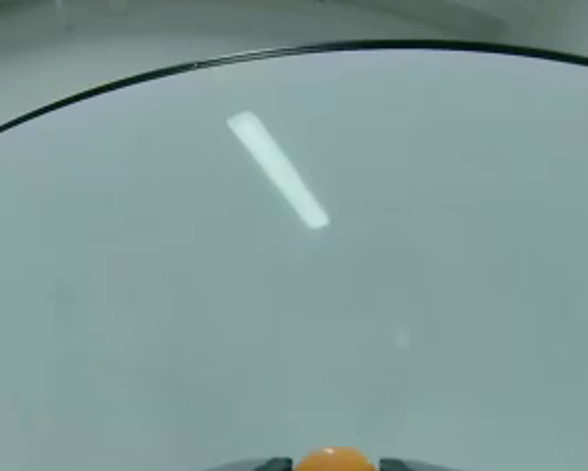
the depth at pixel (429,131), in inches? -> 10.0 inches
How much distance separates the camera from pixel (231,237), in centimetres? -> 23.4 centimetres
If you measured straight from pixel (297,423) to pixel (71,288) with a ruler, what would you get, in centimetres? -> 20.4 centimetres
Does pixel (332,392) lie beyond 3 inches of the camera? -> yes
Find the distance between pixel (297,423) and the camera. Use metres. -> 0.161 metres
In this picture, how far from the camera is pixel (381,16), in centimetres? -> 165.5 centimetres
